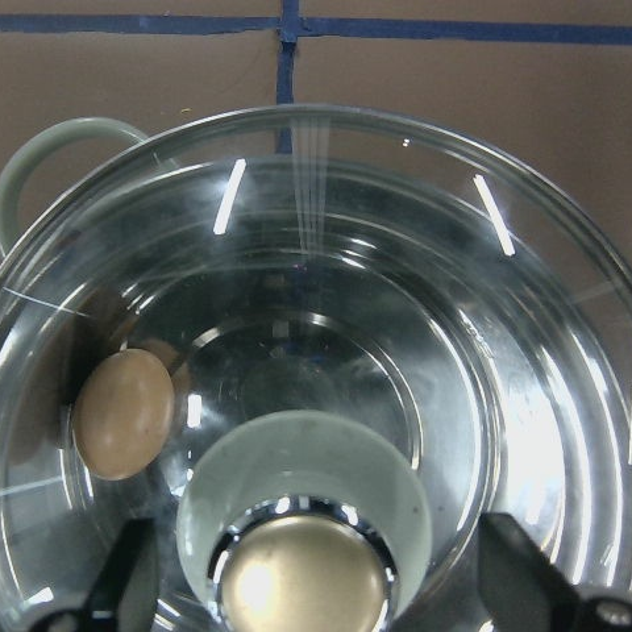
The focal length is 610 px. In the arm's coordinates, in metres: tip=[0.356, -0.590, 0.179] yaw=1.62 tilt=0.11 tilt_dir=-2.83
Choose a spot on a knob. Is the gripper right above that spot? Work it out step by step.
Knob: at (299, 579)
Where the gripper would land: (315, 540)
Gap right in the picture ≈ -0.004 m
Gap up in the picture ≈ -0.007 m
Picture right, in the arm's axes = (cos(yaw), sin(yaw)) = (cos(1.62), sin(1.62)) = (-0.049, 0.999)
Picture up, in the arm's axes = (-sin(yaw), cos(yaw)) = (-0.999, -0.049)
Move = gap right × picture right + gap up × picture up = -0.004 × (-0.049, 0.999) + (-0.007) × (-0.999, -0.049) = (0.007, -0.004) m
New position = tip + move = (0.356, -0.590) + (0.007, -0.004) = (0.363, -0.594) m
Distance to move = √(0.007² + (-0.004)²) = 0.008 m
Lined up (within 0.02 m)? 0.008 < 0.02, so yes
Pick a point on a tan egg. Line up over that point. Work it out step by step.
Tan egg: at (124, 415)
Where the gripper would land: (315, 540)
Gap right in the picture ≈ -0.076 m
Gap up in the picture ≈ 0.019 m
Picture right, in the arm's axes = (cos(yaw), sin(yaw)) = (cos(1.62), sin(1.62)) = (-0.049, 0.999)
Picture up, in the arm's axes = (-sin(yaw), cos(yaw)) = (-0.999, -0.049)
Move = gap right × picture right + gap up × picture up = -0.076 × (-0.049, 0.999) + 0.019 × (-0.999, -0.049) = (-0.015, -0.077) m
New position = tip + move = (0.356, -0.590) + (-0.015, -0.077) = (0.341, -0.667) m
Distance to move = √((-0.015)² + (-0.077)²) = 0.078 m
Lined up before the move (within 0.02 m)? 0.078 ≥ 0.02, so no
